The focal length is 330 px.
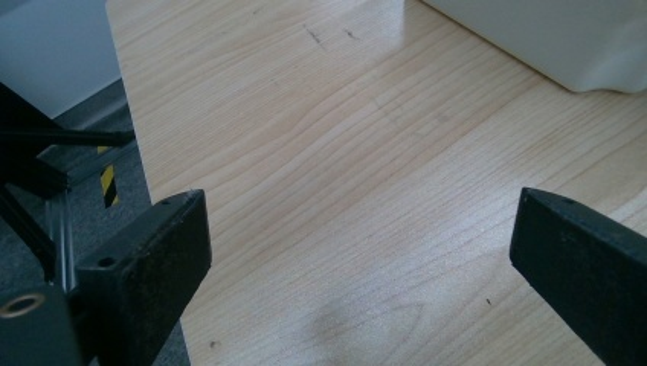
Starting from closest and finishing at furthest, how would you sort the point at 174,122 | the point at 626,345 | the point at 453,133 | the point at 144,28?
the point at 626,345 → the point at 453,133 → the point at 174,122 → the point at 144,28

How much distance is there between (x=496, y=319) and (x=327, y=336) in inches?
2.62

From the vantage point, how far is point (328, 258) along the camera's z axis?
0.155 m

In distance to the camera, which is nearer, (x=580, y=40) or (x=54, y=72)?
(x=580, y=40)

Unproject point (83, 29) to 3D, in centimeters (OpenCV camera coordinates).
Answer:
(-81.4, -51.9, 111.0)

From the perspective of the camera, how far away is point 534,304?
4.86 inches

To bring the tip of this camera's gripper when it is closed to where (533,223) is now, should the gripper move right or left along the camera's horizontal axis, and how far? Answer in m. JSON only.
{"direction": "right", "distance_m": 0.045}

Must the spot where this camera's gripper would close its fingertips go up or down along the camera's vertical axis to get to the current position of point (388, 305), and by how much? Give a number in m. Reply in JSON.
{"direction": "down", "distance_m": 0.044}

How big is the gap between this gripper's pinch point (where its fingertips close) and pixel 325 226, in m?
0.053

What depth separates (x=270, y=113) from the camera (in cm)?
21.4

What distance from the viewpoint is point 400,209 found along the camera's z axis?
15.7cm

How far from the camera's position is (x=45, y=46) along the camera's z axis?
1.089m

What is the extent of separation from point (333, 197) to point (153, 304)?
111mm

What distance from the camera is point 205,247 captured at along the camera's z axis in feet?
0.311

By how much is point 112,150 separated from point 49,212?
0.272 metres

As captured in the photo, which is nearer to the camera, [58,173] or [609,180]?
[609,180]

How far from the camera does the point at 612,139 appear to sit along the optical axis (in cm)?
14.6

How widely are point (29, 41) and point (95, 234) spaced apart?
67.1 cm

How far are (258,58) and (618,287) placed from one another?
0.788 feet

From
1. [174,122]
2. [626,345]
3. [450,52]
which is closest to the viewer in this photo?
[626,345]

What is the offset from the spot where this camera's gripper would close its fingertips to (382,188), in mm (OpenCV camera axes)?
(19, -5, 52)

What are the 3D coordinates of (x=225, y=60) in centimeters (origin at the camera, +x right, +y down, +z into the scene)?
(-7.7, -9.6, 25.8)

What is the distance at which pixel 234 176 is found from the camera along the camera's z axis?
0.196 metres

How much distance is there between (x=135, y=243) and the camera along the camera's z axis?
0.067 meters

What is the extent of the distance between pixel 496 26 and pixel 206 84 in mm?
195

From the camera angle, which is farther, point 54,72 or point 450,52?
point 54,72

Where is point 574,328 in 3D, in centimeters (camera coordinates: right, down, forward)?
(5.7, 3.3, 7.5)
